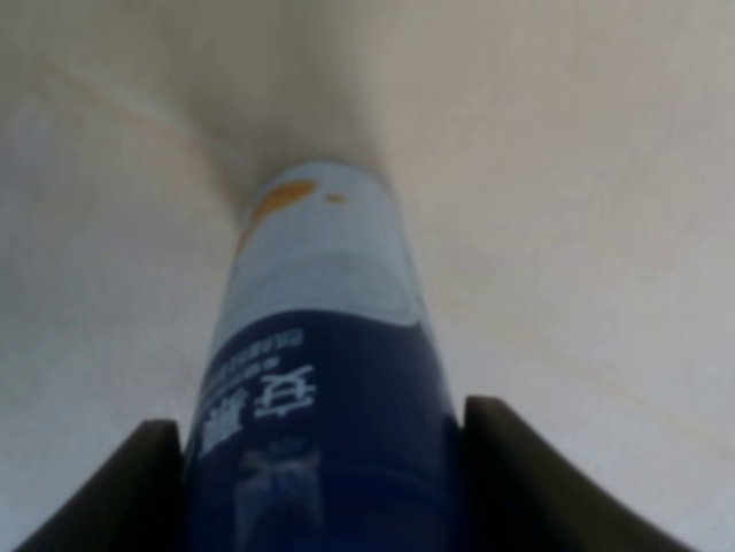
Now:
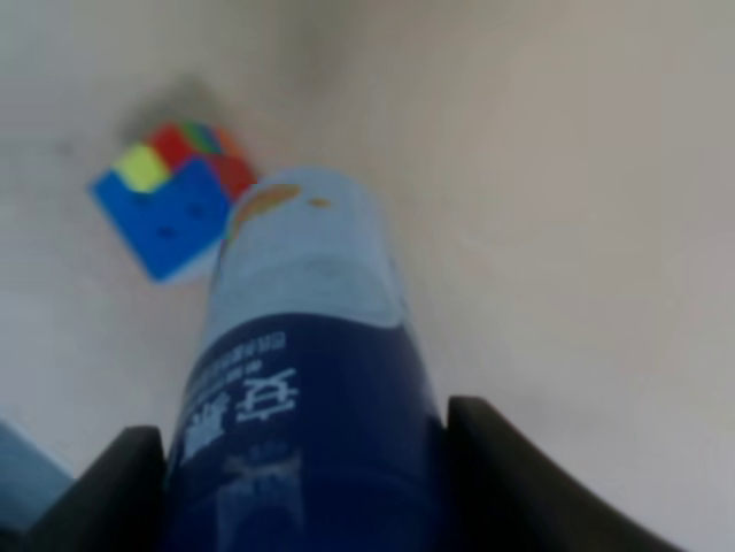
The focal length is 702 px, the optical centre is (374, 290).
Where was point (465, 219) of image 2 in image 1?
[127, 86]
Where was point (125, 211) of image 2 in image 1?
out of view
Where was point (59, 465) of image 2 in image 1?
out of view
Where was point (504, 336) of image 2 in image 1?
[226, 269]
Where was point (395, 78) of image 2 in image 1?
out of view
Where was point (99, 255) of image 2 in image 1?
out of view
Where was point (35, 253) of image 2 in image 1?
out of view
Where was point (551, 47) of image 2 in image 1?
out of view
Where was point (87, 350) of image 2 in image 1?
out of view
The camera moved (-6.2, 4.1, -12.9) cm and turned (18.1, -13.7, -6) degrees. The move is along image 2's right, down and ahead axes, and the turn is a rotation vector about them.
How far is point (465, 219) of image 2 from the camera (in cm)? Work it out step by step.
In image 1: (127, 86)
Lens distortion: small
Corrected for the turn = (127, 86) rotated by (-18.1, 13.7, 6) degrees = (321, 304)
Disparity in x = 321 - 465 = -144 px
Pixels from centre = 321 - 374 = -53 px
Depth = (focal length * move right - pixels from centre * move ahead) / disparity = (702 * (-6.2) - (-53) * (-12.9)) / (-144) = (-4352.4 - 683.7) / (-144) = -5036.1 / (-144) = 35.0 cm
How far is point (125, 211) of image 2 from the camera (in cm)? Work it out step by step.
In image 1: out of view, so can't triangulate
Depth by eye: about 31.7 cm
